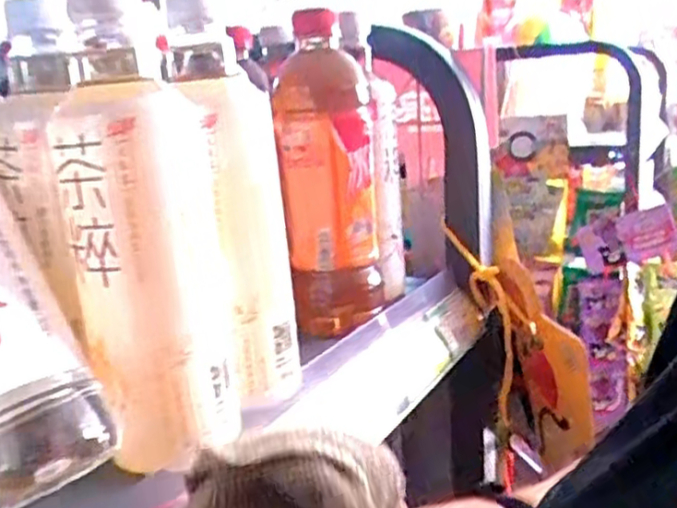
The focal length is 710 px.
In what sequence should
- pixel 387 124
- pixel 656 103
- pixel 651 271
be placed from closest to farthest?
pixel 387 124, pixel 651 271, pixel 656 103

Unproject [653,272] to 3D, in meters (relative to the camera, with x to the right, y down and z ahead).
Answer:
(0.686, 0.041, 1.536)

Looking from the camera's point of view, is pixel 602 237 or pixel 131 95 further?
pixel 602 237

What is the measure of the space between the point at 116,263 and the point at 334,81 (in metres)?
0.227

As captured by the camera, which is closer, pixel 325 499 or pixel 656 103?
pixel 325 499

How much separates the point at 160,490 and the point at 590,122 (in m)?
1.684

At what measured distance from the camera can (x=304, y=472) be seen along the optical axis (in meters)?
0.204

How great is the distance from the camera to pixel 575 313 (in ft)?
5.092

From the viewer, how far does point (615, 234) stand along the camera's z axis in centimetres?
158.3

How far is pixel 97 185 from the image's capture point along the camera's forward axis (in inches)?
11.13

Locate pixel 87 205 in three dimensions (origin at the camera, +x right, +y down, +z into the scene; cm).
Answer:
(-10.2, -2.0, 28.7)

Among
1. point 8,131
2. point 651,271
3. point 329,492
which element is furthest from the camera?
point 651,271

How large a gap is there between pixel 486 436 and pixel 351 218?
267 millimetres

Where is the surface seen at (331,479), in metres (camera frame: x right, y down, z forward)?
(-0.002, 0.066, 0.206)

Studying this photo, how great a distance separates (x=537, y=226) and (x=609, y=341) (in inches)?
11.40

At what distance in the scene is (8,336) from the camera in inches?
11.02

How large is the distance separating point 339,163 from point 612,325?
48.82 inches

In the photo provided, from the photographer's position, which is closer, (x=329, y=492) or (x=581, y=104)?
(x=329, y=492)

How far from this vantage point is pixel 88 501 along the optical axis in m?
0.292

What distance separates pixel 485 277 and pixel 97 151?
14.15 inches

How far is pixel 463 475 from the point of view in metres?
0.614

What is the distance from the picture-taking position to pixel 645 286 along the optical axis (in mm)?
1532

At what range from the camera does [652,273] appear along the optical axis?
153.5cm
